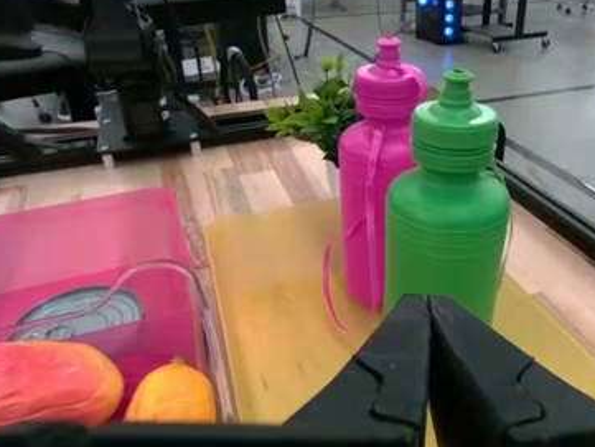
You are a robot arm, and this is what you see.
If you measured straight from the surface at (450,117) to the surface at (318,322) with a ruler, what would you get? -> 0.202 m
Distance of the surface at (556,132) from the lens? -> 2.958 m
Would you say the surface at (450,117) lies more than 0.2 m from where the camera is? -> yes
